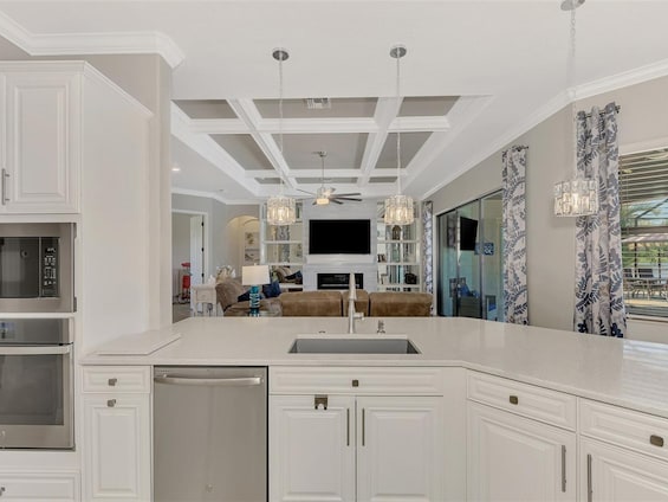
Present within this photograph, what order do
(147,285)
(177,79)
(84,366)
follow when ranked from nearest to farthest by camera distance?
(84,366), (147,285), (177,79)

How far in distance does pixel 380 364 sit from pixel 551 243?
7.99 feet

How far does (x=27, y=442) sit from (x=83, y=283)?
2.67 ft

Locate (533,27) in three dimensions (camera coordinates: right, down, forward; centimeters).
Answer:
(124, -138, 216)

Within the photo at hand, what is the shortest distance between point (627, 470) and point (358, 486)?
1098 mm

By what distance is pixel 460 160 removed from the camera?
5026 millimetres

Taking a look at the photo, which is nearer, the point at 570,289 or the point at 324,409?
the point at 324,409

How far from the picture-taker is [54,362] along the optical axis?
1.67m

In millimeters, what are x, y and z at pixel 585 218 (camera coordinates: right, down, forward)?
(2035, -264, 2824)

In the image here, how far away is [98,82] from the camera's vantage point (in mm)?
1776

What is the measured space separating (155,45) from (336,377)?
232 centimetres

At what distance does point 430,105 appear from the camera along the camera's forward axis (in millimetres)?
3735

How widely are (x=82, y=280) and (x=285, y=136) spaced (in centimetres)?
352

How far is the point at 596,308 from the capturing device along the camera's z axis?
109 inches

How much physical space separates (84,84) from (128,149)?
454mm

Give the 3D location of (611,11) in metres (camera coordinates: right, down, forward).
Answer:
(1.61, -1.39, 2.02)

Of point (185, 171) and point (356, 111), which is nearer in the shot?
point (356, 111)

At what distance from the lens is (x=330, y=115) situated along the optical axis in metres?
4.03

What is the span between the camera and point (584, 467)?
1.37 m

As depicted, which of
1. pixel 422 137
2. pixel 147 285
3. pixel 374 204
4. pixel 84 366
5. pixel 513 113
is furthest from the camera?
pixel 374 204

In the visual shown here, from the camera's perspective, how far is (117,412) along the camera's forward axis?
1.70 m

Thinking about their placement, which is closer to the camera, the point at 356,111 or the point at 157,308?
the point at 157,308

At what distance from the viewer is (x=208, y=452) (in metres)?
1.71
